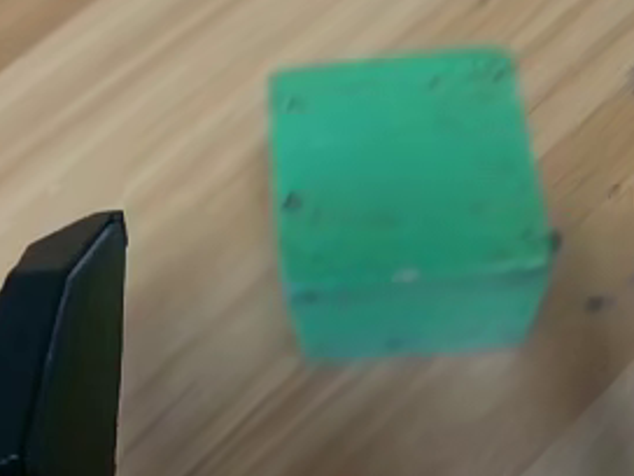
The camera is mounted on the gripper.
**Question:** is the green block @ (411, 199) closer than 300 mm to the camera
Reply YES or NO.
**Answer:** YES

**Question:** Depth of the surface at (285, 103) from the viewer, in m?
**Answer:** 0.154 m

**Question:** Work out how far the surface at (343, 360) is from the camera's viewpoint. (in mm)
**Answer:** 172 mm

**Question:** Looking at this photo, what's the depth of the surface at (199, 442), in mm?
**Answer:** 166 mm

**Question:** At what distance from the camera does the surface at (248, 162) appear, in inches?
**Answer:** 7.5 in

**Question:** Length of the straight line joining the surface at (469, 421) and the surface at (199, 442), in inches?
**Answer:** 1.9 in

